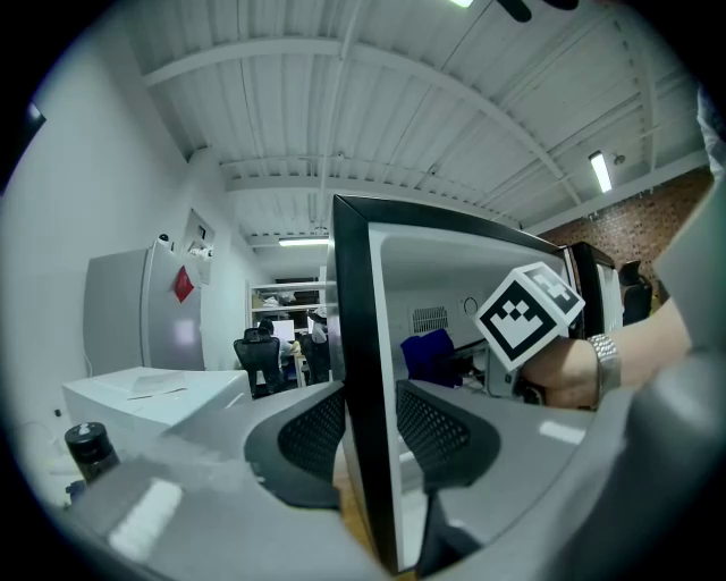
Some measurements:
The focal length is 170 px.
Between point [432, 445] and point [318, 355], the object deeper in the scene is point [318, 355].
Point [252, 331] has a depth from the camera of 1.7 metres.
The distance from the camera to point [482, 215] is 2.7 metres.
